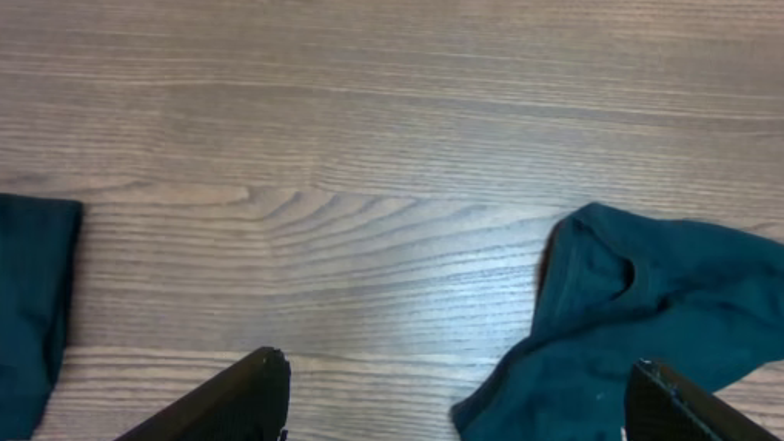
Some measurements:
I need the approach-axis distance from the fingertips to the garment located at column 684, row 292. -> The forward offset of the garment located at column 684, row 292 from the gripper's fingertips along the tool axis is 25.0 centimetres.
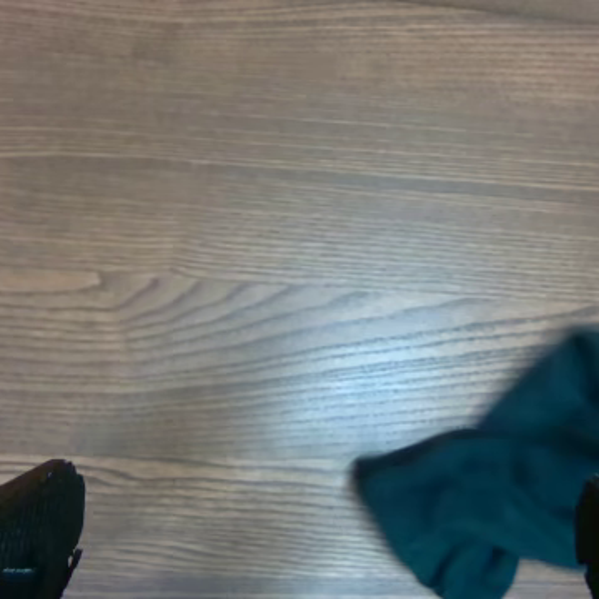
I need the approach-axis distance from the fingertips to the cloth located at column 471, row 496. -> The forward offset of the cloth located at column 471, row 496 from the gripper's fingertips along the tool axis is 19.3 centimetres.
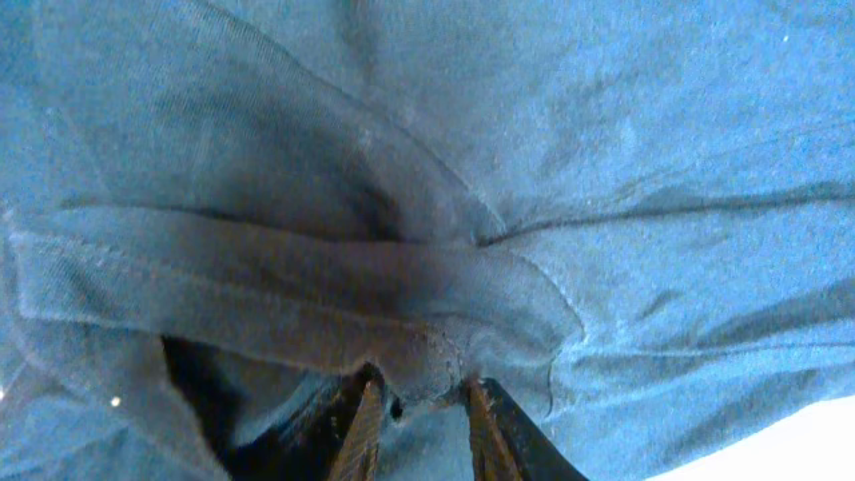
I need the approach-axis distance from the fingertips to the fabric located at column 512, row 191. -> The forward offset of the fabric located at column 512, row 191 from the gripper's fingertips along the tool axis is 4.4 centimetres.
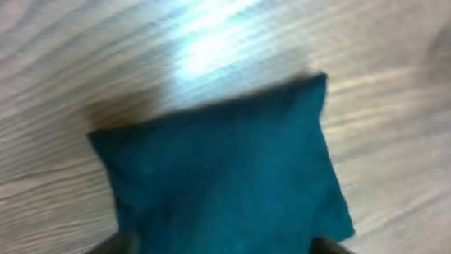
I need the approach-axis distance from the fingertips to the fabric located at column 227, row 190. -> The forward offset of the fabric located at column 227, row 190 from the gripper's fingertips along the tool axis is 13.0 centimetres.
